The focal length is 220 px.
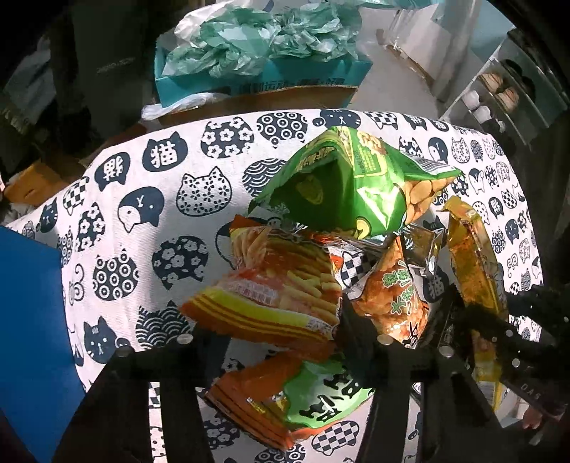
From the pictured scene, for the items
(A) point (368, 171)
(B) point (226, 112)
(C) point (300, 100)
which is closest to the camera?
(A) point (368, 171)

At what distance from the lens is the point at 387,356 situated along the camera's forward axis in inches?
2.54

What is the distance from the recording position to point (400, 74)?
0.886 m

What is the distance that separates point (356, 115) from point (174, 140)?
0.162 m

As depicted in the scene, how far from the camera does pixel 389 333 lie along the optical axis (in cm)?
11.0

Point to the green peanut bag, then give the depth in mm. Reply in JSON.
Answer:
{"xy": [356, 185], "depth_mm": 88}

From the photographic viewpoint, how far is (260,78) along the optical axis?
24.0 cm

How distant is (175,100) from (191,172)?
17.3 cm

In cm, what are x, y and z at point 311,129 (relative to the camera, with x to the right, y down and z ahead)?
(2.3, -9.3, 16.6)

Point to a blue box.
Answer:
(32, 320)

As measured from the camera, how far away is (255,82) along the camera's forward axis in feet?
0.802

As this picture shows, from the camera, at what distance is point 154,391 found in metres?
0.105

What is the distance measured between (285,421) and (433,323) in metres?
0.148

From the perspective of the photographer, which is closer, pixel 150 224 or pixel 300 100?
pixel 150 224

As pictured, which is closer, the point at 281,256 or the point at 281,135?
the point at 281,256

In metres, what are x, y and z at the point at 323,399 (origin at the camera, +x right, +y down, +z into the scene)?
(0.022, 0.089, 0.098)

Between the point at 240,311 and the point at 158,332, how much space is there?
0.086m

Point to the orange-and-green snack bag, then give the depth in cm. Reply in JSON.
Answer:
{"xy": [295, 395], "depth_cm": 9.8}

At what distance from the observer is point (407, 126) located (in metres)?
0.185

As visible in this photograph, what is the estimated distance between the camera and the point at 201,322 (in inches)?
3.12
